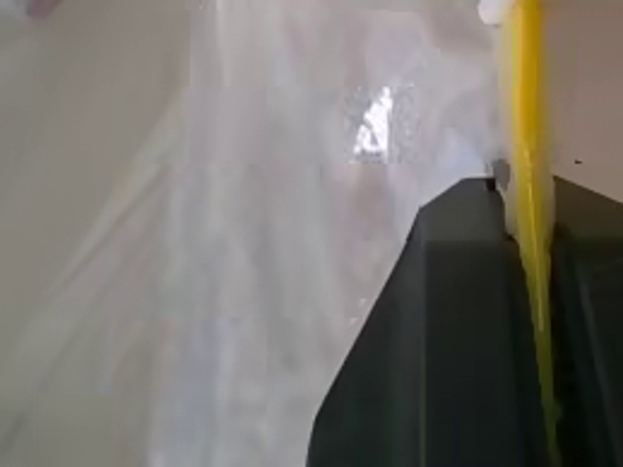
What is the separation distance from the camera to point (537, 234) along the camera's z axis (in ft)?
0.254

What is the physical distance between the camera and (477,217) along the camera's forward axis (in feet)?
0.266

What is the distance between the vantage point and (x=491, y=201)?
84mm

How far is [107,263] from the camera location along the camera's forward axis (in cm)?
26.8

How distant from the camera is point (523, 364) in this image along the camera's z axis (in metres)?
0.067

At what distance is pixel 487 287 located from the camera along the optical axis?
7.3 centimetres

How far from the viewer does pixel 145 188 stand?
273 mm

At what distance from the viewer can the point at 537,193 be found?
0.079 metres
